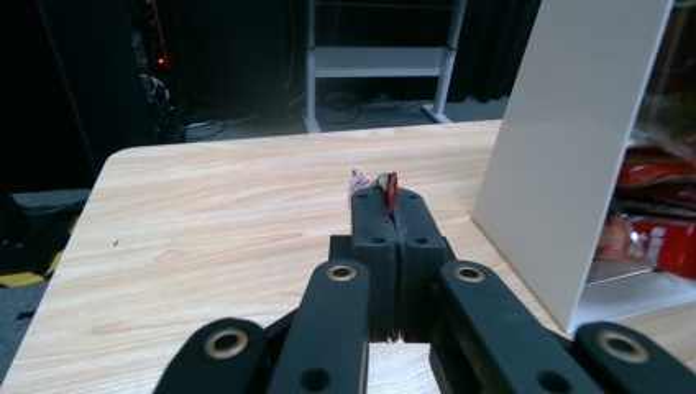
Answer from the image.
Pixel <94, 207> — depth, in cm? 31
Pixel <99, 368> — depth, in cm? 20
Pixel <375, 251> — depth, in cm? 8
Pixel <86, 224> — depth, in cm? 29
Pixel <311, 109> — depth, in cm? 175
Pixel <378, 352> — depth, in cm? 22
